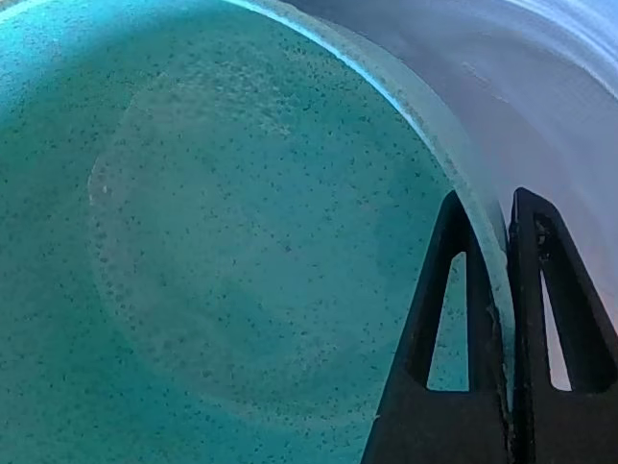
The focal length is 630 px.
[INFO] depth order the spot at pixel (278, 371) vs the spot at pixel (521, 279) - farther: The spot at pixel (278, 371)
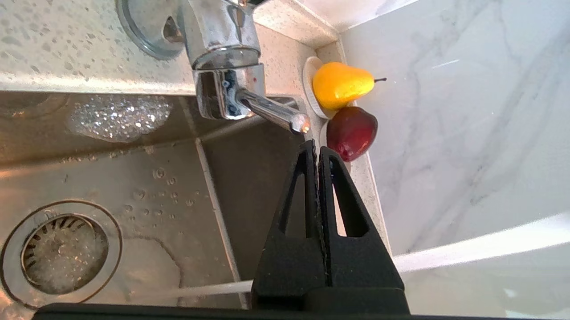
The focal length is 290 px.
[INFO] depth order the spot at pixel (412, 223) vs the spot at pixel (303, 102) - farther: The spot at pixel (412, 223)
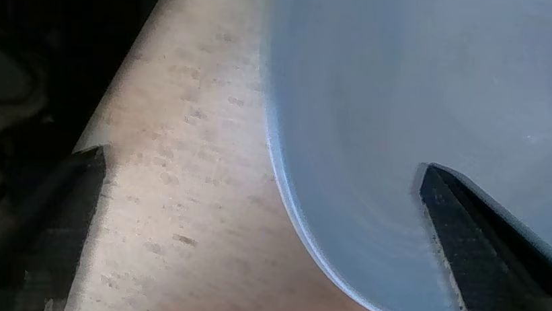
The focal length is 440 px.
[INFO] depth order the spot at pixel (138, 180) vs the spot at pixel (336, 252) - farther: The spot at pixel (336, 252)
